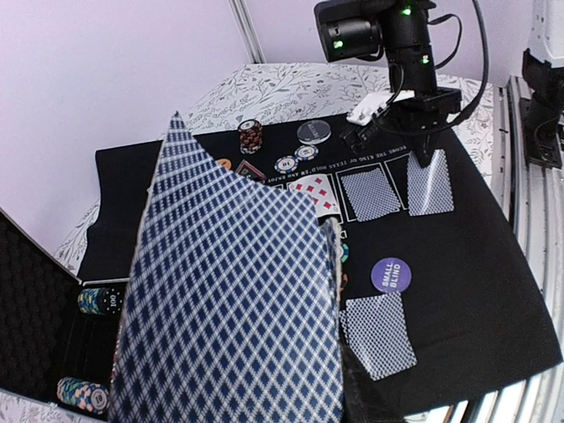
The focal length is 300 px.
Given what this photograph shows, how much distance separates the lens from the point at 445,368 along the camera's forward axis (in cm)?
23.4

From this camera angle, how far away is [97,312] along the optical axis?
1.174ft

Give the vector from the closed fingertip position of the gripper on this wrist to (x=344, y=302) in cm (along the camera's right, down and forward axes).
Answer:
(7.0, 5.2, 22.0)

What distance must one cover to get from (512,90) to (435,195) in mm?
408

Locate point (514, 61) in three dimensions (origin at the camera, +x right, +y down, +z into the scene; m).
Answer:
(0.535, -0.334, 0.484)

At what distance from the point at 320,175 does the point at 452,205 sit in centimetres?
19.7

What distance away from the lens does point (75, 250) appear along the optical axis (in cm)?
50.4

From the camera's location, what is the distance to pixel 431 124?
310 mm

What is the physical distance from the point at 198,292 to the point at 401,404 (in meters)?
0.270

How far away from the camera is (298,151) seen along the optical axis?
1.636ft

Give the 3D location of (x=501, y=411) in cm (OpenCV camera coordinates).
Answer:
(21.4, 19.6, 18.7)

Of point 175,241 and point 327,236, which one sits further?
point 327,236

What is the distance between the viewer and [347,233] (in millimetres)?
373

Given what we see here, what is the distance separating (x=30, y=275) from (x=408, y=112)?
1.706 ft

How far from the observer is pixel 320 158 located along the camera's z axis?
1.562 ft

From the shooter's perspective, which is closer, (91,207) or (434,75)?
(434,75)

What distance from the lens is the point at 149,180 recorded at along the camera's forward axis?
565 millimetres

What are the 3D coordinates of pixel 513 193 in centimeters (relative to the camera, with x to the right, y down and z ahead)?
(34.4, -2.1, 35.1)

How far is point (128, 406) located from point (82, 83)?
654mm

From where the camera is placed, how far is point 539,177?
33.4 cm

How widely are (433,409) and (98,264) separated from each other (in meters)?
0.530

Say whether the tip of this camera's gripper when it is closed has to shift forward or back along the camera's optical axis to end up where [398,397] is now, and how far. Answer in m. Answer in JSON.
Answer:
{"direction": "forward", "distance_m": 0.139}

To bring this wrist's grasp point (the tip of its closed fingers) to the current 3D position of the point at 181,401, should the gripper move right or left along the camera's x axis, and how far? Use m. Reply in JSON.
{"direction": "left", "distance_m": 0.019}

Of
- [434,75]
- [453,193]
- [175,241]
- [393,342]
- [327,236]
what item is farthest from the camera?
[453,193]

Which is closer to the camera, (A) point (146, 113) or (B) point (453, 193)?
(B) point (453, 193)

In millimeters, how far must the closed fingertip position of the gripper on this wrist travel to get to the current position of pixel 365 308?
233

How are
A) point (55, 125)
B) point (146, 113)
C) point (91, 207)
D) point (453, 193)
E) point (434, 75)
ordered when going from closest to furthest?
point (434, 75) → point (453, 193) → point (55, 125) → point (91, 207) → point (146, 113)
